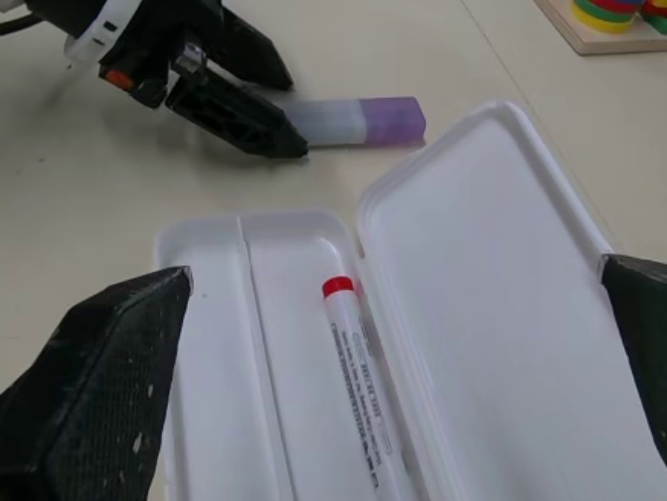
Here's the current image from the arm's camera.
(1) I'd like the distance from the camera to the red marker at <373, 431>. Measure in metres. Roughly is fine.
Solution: That's 0.23 m.
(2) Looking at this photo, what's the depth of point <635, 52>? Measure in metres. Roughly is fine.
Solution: Approximately 0.45 m.
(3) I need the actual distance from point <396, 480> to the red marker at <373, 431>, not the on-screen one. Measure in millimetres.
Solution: roughly 19 mm
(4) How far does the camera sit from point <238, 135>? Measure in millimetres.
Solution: 289 mm or so.
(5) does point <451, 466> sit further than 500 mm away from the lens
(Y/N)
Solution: N
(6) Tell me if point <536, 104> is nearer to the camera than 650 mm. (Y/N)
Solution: Y
